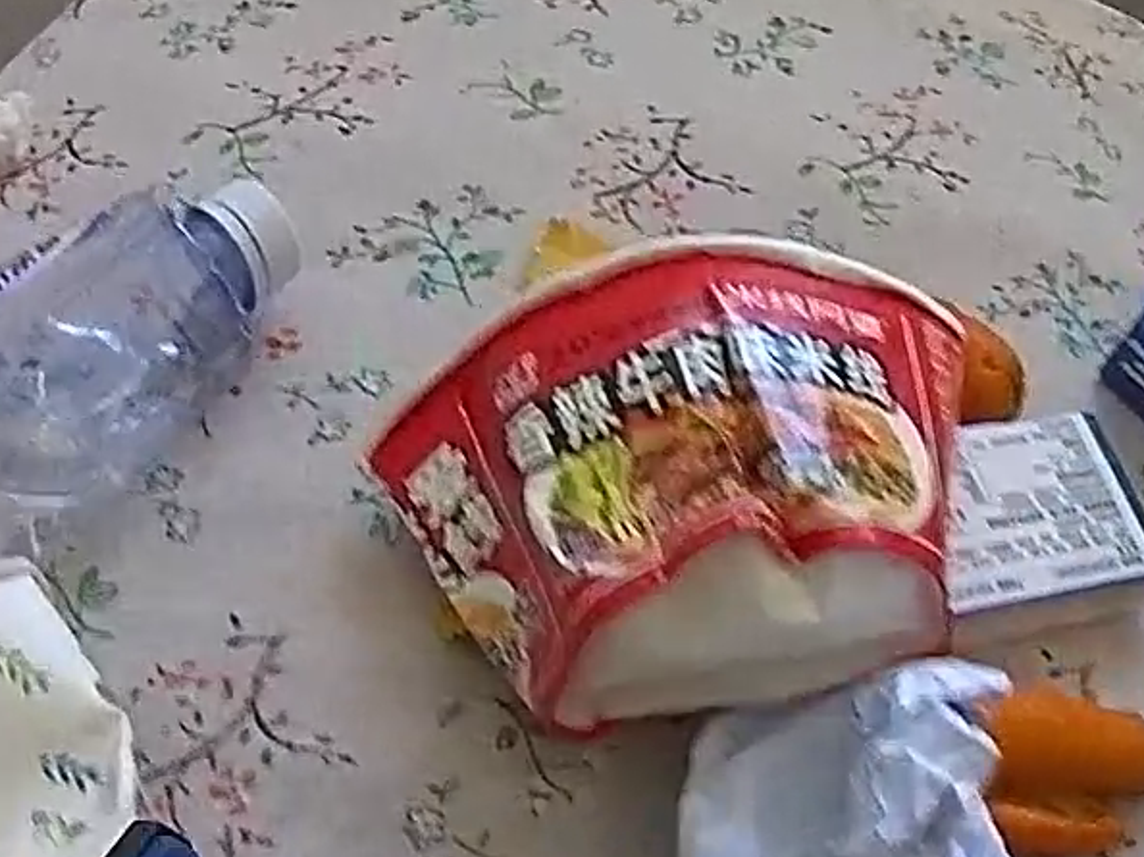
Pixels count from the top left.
[request] Taking x to grow rightward, would the offset dx = x_object - x_centre for the flat box near [1054, 522] be positive or negative?
A: negative B: positive
[reply] B
[request] If the camera were level and pointing due north, would the flat box near [1054, 522] be toward the east or west?
A: east B: west
[reply] A
